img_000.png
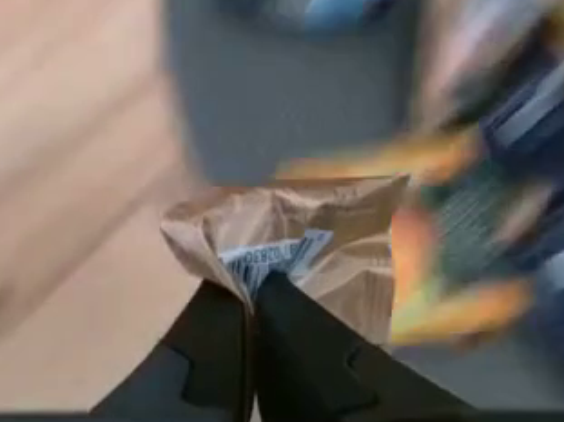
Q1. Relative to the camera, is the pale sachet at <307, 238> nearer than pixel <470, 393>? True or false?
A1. True

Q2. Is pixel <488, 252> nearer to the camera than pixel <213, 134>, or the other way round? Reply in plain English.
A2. Comparing how far pixel <213, 134> and pixel <488, 252> are from the camera, the nearer is pixel <213, 134>.

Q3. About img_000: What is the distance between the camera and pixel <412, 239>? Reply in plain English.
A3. Relative to the camera, pixel <412, 239> sits at a depth of 219 millimetres.

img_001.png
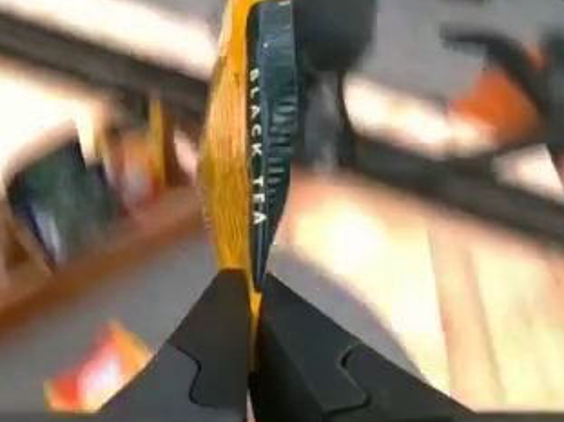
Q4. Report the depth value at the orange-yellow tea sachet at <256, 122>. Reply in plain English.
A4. The orange-yellow tea sachet at <256, 122> appears at a camera distance of 100 millimetres.

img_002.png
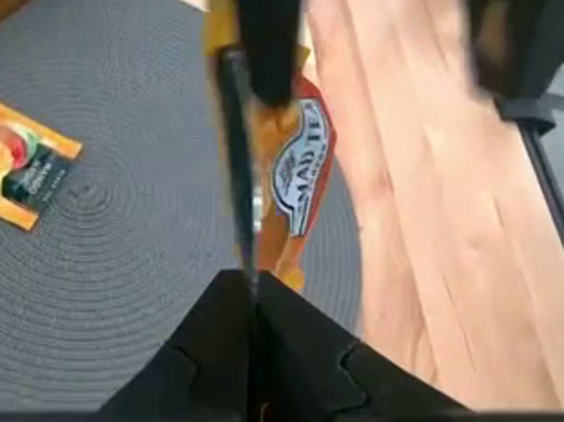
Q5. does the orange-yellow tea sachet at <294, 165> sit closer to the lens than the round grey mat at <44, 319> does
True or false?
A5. True

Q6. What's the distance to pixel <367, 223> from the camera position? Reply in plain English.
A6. Pixel <367, 223> appears at a camera distance of 423 millimetres.

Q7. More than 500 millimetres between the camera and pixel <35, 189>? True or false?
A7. False

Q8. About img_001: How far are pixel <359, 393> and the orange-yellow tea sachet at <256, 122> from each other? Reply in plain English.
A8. Measured point to point, pixel <359, 393> and the orange-yellow tea sachet at <256, 122> are 51 millimetres apart.

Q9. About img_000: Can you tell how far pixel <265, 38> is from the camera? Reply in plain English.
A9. Pixel <265, 38> has a depth from the camera of 219 millimetres.

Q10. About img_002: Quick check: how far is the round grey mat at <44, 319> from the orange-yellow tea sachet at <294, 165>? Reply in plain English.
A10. Measured in 3D, the distance from the round grey mat at <44, 319> to the orange-yellow tea sachet at <294, 165> is 225 millimetres.

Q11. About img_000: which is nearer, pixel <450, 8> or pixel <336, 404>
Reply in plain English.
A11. Pixel <450, 8> and pixel <336, 404> differ in depth, and the closer of them is pixel <336, 404>.

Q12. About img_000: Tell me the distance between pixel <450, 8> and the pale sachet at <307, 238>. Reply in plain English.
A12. The real-world distance between pixel <450, 8> and the pale sachet at <307, 238> is approximately 162 millimetres.

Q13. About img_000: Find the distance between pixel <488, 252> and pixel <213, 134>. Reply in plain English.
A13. In the real scene, pixel <488, 252> and pixel <213, 134> are separated by 116 millimetres, point to point.

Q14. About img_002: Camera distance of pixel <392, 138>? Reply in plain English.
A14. The camera sees pixel <392, 138> at a depth of 474 millimetres.

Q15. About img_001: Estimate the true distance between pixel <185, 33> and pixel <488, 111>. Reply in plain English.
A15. A string stretched from pixel <185, 33> to pixel <488, 111> would measure 1668 millimetres.

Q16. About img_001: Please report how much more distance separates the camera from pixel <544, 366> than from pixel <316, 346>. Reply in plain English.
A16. Depth-wise, pixel <544, 366> exceeds pixel <316, 346> by 436 millimetres.

